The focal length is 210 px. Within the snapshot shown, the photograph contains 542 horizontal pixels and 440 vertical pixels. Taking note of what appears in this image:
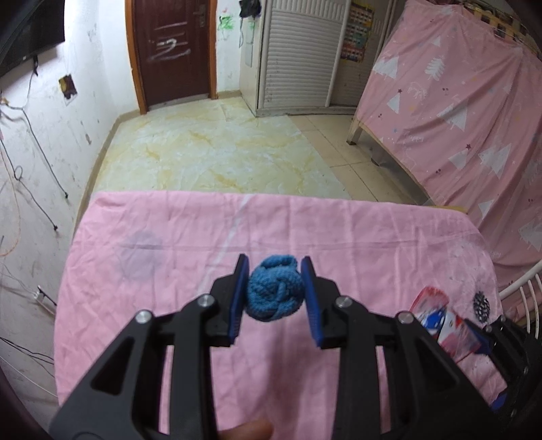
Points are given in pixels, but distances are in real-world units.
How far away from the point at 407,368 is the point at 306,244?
152mm

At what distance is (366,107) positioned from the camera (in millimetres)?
1360

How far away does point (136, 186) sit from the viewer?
119.4 cm

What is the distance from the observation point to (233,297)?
0.082 metres

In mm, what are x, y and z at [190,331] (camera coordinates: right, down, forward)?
(-29, 41, 60)

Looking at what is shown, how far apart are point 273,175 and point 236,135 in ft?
1.787

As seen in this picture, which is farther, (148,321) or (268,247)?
(268,247)

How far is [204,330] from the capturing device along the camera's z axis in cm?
6.5

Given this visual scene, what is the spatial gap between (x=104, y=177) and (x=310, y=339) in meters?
1.755

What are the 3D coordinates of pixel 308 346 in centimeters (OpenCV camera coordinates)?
(2.6, 10.2, 13.7)

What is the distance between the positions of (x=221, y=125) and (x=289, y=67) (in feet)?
2.625

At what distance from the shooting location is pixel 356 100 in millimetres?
2026

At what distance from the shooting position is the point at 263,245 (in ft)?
0.614

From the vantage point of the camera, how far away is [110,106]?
4.723 feet

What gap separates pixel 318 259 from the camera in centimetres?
18.4

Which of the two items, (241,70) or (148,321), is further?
(241,70)

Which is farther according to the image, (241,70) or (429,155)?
(241,70)

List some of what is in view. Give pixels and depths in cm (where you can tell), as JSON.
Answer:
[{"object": "pink-covered table", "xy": [169, 237], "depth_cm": 17.9}, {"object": "tiled floor", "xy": [220, 152], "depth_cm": 145.1}, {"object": "wrapper", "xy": [440, 321]}, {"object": "blue knotted yarn ball", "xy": [274, 288], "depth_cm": 9.5}]
